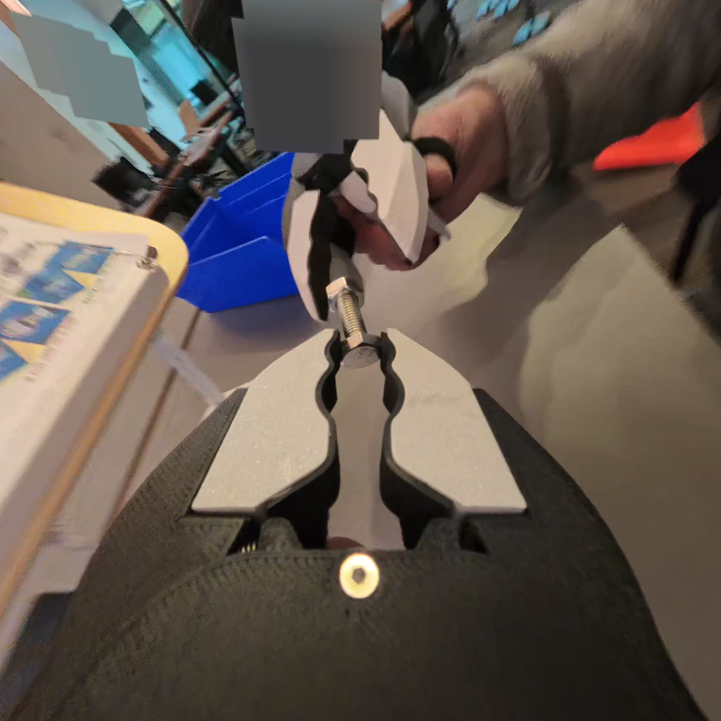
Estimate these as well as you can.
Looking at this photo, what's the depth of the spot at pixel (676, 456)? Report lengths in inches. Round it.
Approximately 7 inches
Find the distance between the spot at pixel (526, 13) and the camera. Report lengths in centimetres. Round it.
Approximately 245 centimetres
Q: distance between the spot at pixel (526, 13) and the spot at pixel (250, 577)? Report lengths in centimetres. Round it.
Approximately 391 centimetres
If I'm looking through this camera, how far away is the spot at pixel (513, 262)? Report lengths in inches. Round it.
Approximately 11 inches
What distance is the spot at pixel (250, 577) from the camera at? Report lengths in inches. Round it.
Approximately 2 inches
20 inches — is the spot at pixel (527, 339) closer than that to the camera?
Yes
